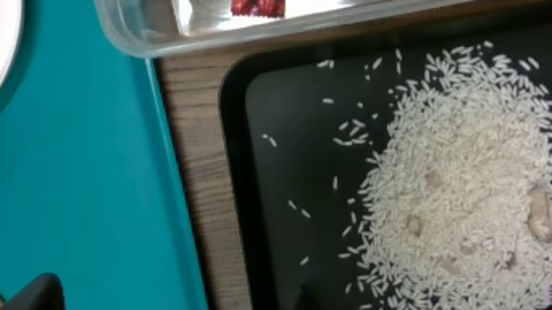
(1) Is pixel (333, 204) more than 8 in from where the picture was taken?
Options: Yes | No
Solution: Yes
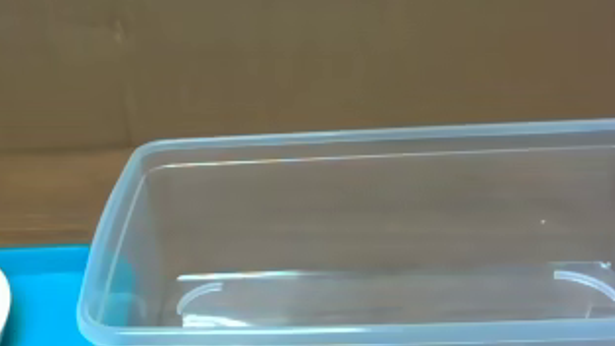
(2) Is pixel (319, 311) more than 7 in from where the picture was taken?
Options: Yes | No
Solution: Yes
